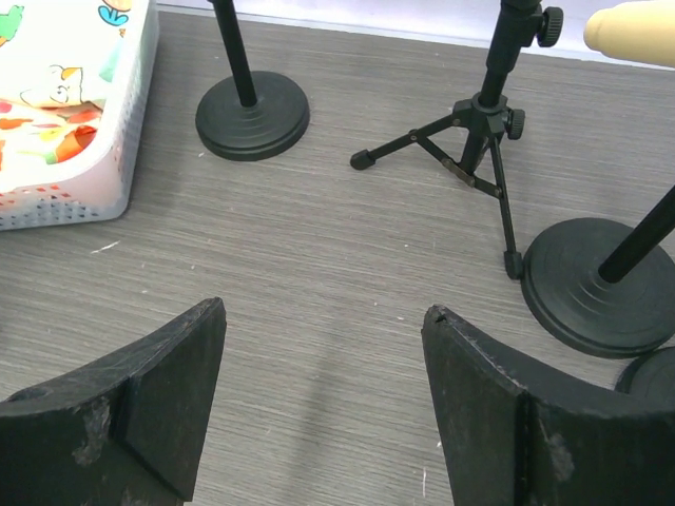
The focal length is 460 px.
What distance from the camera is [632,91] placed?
0.448 m

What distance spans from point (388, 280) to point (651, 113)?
309 mm

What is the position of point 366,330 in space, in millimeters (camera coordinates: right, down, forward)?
(21, 57, 337)

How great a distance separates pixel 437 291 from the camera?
0.350m

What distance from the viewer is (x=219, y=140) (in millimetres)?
420

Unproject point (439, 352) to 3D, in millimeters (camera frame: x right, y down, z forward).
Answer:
(28, 28, 127)

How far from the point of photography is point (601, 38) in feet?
0.908

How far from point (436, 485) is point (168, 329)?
0.233 meters

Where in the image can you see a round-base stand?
(251, 111)

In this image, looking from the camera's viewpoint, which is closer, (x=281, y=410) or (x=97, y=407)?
(x=97, y=407)

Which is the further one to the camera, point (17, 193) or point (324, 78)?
point (324, 78)

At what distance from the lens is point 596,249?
0.338 metres

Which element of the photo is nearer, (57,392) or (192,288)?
(57,392)

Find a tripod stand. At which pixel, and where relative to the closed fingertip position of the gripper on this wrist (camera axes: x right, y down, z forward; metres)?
(483, 120), offset (0.108, -0.113, 0.174)

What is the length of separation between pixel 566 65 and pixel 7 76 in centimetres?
55.2

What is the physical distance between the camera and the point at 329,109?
0.455 m

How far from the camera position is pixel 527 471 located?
0.071 meters

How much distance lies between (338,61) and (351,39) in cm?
3.9

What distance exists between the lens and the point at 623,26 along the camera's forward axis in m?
0.255
